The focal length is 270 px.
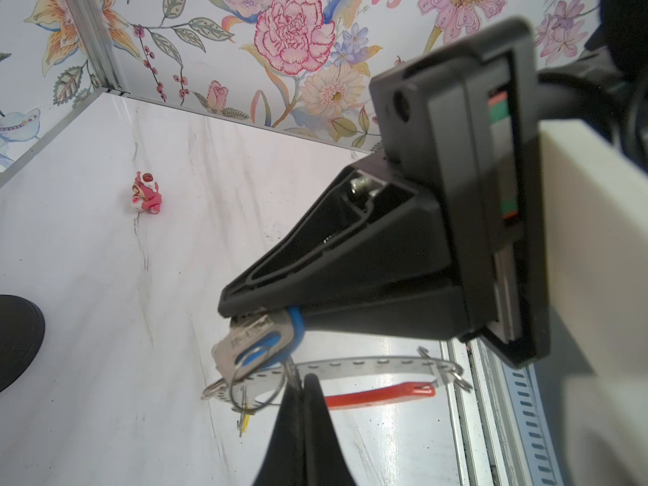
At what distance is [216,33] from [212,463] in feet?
2.205

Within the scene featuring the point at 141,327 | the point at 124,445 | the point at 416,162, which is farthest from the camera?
the point at 141,327

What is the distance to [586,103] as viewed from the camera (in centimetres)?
9.0

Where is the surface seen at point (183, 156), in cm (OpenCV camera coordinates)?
(-27.2, -15.6, 50.2)

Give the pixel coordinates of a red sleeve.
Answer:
(381, 393)

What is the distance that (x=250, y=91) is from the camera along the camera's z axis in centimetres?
61.6

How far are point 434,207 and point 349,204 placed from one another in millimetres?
45

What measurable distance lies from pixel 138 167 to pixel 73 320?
26.4 centimetres

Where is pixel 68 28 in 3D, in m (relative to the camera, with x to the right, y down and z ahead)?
(-0.508, -0.399, 0.491)

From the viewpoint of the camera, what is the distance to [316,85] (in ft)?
1.961

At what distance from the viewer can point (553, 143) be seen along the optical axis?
0.067 m

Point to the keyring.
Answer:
(360,365)

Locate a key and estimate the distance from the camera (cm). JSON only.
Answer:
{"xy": [254, 340], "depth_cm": 8.3}

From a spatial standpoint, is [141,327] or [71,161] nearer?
[141,327]

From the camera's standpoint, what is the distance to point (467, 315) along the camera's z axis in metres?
0.085

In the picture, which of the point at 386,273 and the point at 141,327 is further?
the point at 141,327

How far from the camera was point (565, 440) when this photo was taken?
1.265ft

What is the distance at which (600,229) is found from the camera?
0.197 ft

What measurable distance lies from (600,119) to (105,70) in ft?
2.731

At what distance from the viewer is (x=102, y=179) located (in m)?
0.435
